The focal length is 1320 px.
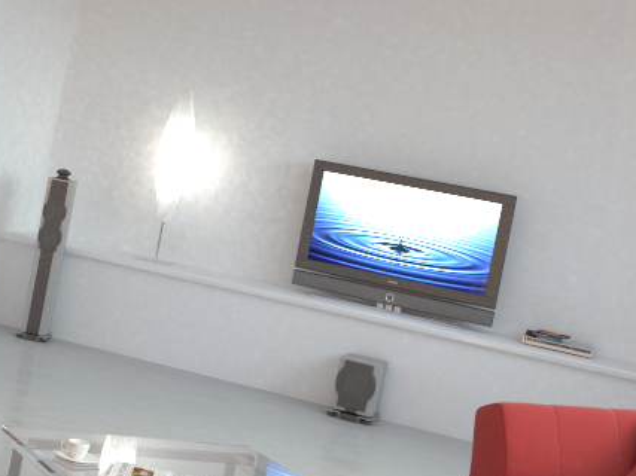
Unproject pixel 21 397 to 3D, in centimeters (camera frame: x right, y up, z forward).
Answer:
(-158, -86, 696)

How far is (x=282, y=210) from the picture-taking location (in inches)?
370

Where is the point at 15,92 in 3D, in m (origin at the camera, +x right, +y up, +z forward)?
(-2.10, 1.01, 9.02)

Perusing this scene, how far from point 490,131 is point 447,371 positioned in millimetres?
1682

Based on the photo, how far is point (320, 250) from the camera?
909cm

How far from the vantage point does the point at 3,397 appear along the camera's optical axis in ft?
22.5

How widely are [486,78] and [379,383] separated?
224cm

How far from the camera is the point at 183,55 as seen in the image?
9562mm

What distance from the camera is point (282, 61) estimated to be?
940 centimetres

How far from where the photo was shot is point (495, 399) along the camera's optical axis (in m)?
8.49

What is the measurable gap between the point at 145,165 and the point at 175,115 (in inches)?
24.4

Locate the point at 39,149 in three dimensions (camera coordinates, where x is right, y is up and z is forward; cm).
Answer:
(-205, 65, 959)

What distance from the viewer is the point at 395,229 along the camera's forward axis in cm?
899

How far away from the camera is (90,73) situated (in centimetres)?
972

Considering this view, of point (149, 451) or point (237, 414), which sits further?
point (237, 414)

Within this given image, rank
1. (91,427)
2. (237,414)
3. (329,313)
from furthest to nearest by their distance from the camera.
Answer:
(329,313), (237,414), (91,427)

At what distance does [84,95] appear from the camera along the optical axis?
973 centimetres

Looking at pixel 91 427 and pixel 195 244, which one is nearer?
pixel 91 427

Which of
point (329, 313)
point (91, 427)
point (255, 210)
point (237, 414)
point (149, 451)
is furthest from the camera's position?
point (255, 210)

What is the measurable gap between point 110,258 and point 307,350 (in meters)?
1.49

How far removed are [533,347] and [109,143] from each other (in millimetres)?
3381

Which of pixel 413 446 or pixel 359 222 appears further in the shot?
pixel 359 222

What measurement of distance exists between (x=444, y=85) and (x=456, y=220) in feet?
3.15
